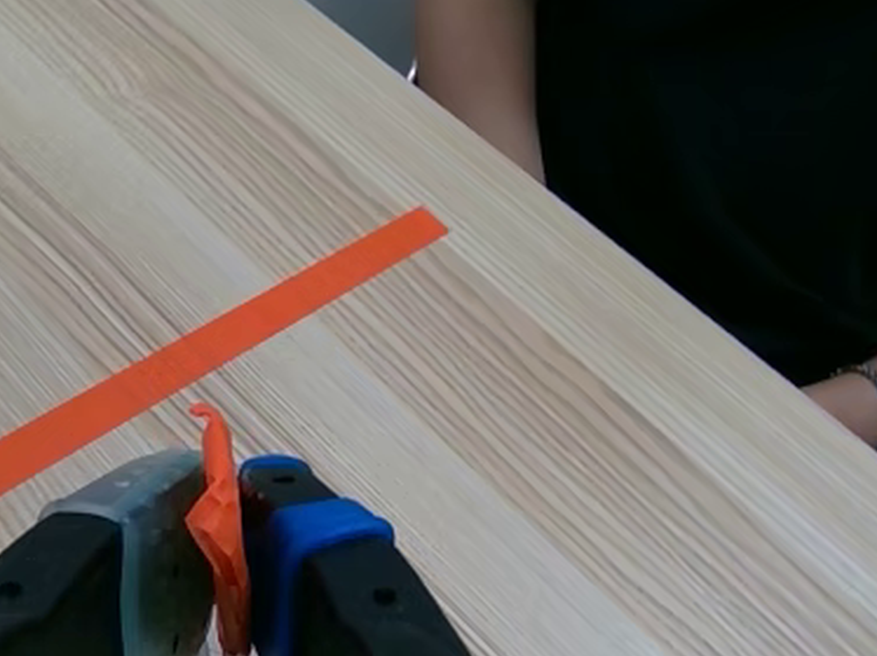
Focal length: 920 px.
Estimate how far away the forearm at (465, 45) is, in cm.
62.4
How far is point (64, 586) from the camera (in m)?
0.089
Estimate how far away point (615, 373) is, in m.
0.390
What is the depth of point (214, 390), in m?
0.354
